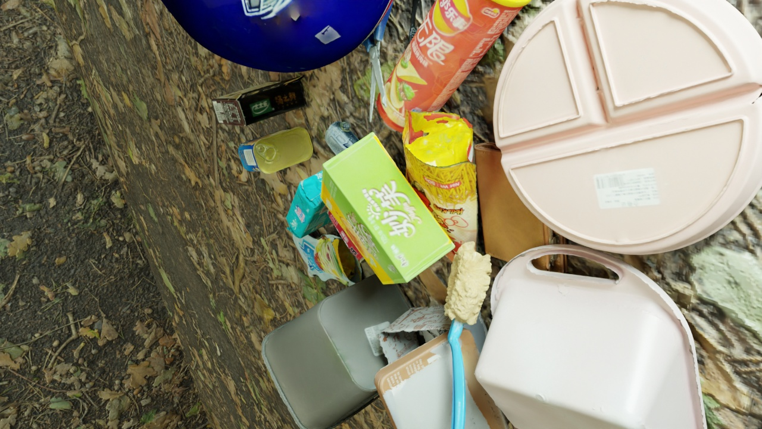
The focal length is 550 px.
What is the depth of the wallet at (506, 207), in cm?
57.7
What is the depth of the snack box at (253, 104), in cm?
86.5
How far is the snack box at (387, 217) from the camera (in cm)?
67.8
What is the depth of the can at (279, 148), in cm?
91.4
